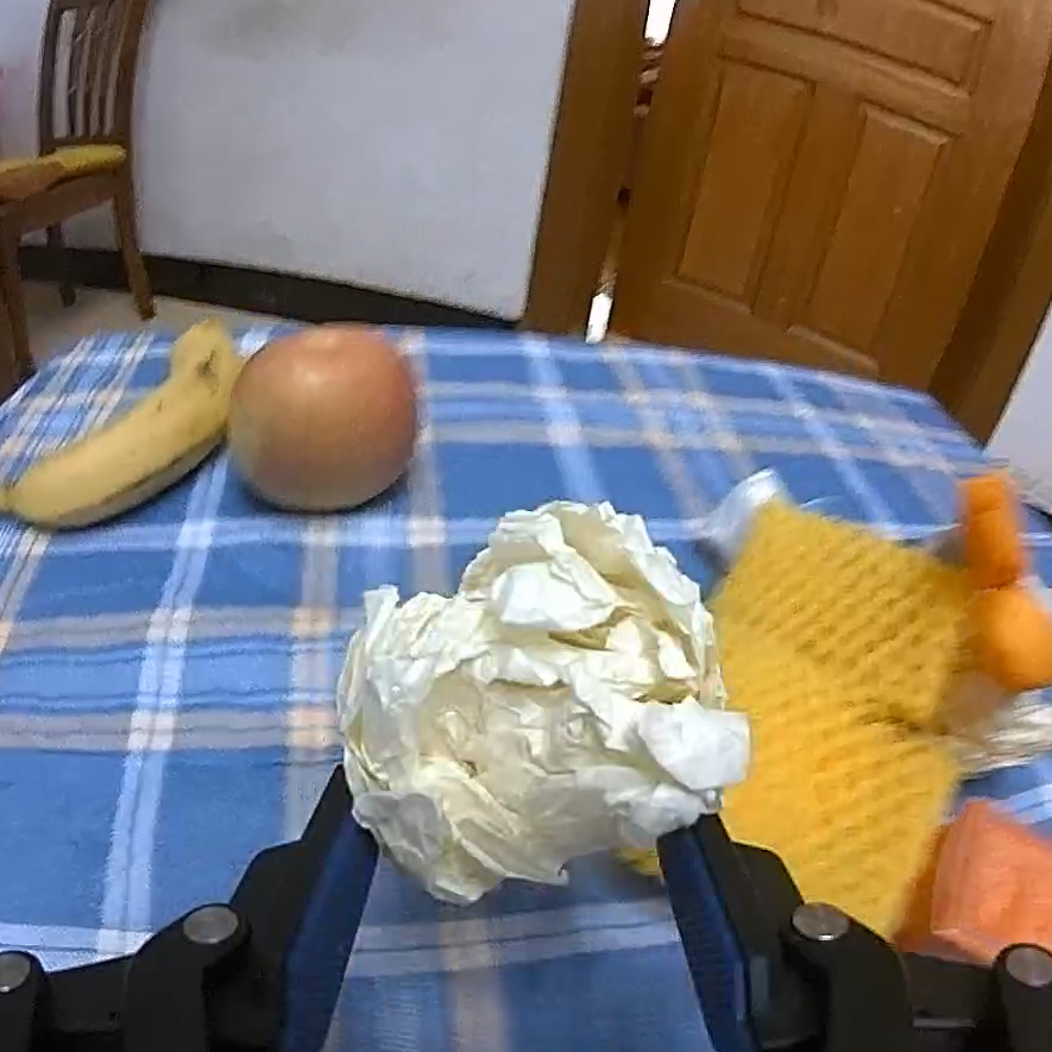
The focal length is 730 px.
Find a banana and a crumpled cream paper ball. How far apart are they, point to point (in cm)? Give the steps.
Banana: at (119, 454), depth: about 22.9 cm
Crumpled cream paper ball: at (535, 692), depth: about 10.2 cm
Offset across the image: about 16.0 cm
Depth offset = 22.9 - 10.2 = 12.7 cm
Straight-line distance = sqrt(offset across the image^2 + depth offset^2) = sqrt(16.0^2 + 12.7^2) = 20.4 cm
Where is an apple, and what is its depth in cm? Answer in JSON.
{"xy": [321, 419], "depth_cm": 22.6}
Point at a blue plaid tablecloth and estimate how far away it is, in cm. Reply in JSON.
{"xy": [83, 763], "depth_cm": 17.3}
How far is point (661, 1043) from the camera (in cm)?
14.6
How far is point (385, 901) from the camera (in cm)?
16.4
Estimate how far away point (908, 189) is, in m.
1.17
